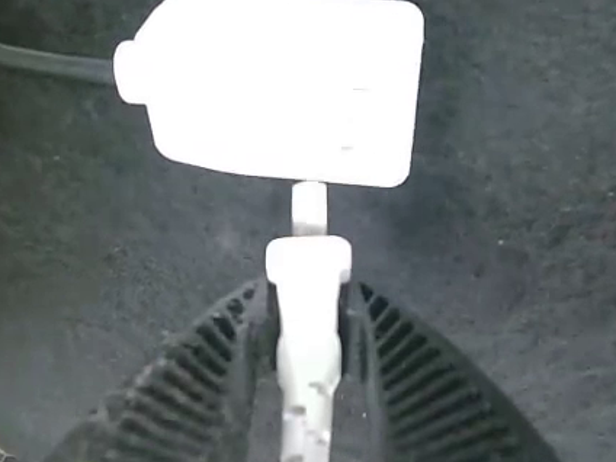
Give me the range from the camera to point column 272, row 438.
0.209 metres
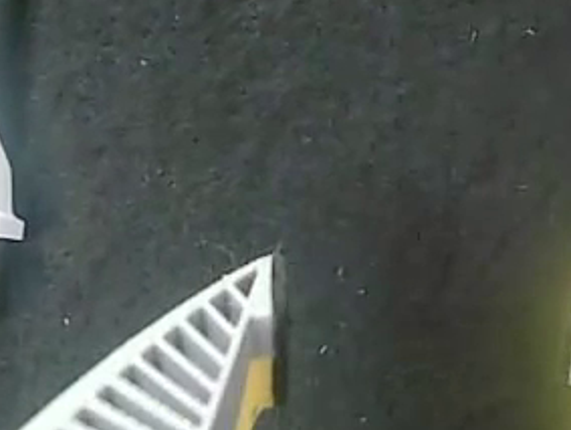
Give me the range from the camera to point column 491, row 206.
0.167 metres
